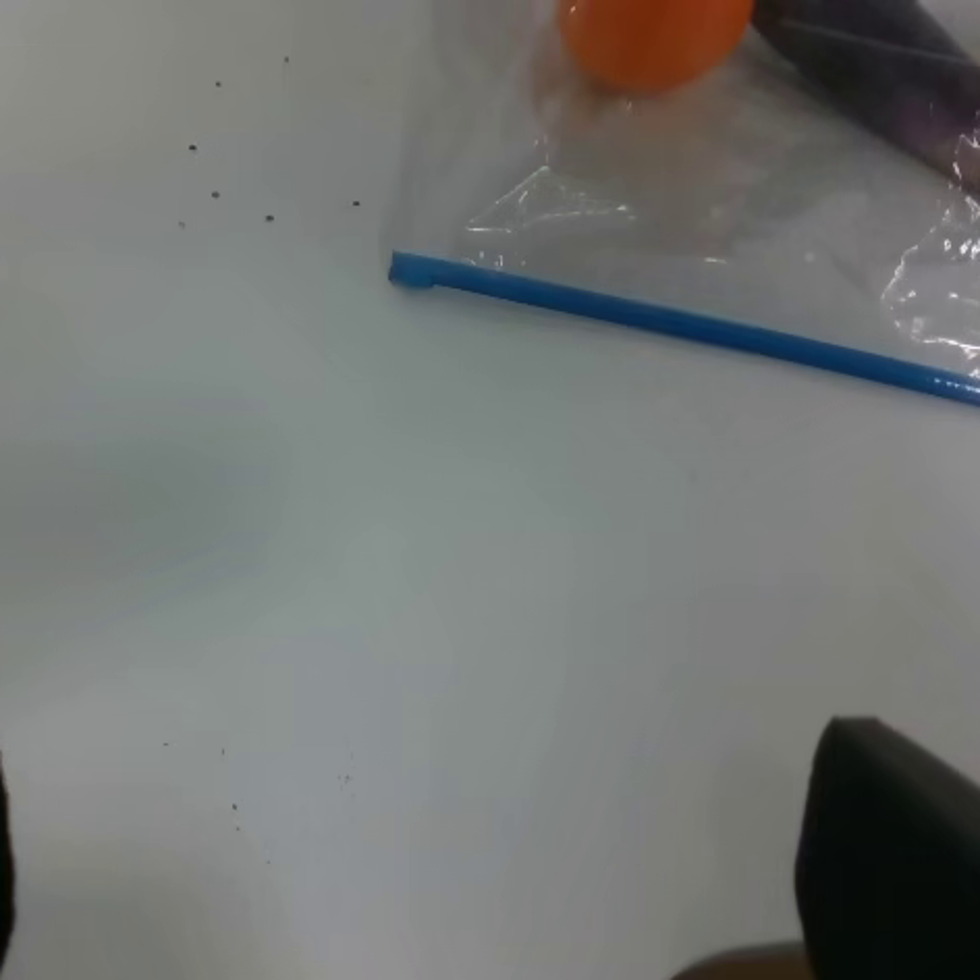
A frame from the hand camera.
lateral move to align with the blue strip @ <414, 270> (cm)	1.3 right
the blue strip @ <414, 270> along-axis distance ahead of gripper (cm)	34.4
